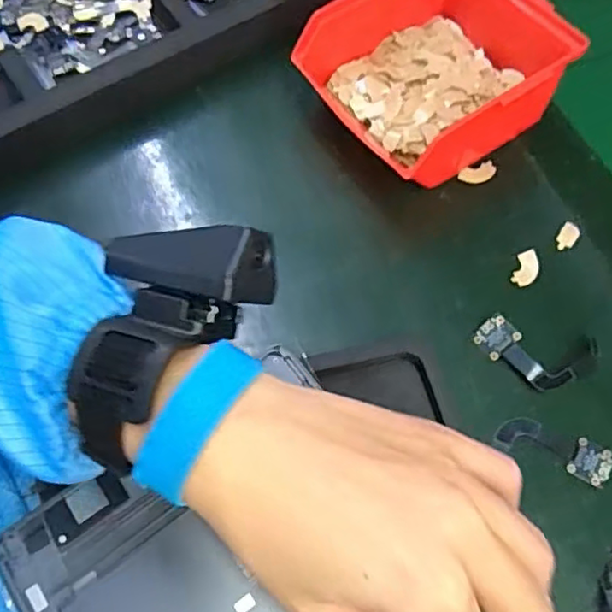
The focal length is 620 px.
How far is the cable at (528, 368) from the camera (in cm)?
34.0
